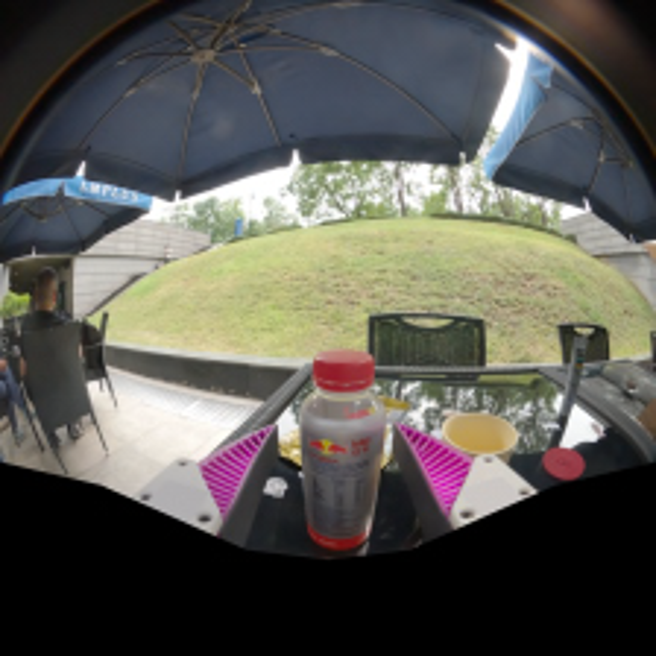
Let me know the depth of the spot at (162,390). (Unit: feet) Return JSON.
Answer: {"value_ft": 6.9}
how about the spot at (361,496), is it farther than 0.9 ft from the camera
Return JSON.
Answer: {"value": false}
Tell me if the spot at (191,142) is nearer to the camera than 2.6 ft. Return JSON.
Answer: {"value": false}
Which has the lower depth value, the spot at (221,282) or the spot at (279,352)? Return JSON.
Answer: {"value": "spot at (279,352)"}
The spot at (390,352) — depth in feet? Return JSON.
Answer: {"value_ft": 3.1}
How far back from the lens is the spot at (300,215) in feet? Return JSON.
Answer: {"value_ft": 17.1}
